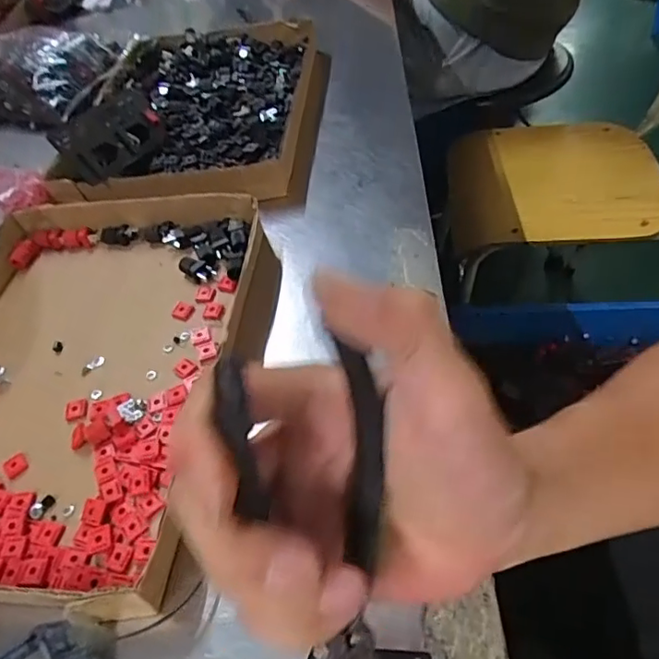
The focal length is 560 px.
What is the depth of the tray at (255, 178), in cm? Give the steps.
Opposite edges: (44, 182), (308, 189)
Actual size ~ 27.7 cm
Size in pixels = sqrt((308 - 44)**2 + (189 - 182)**2) = 264 px
Distance = focal length * actual size / size in pixels = 560 * 27.7 / 264 = 58.8 cm
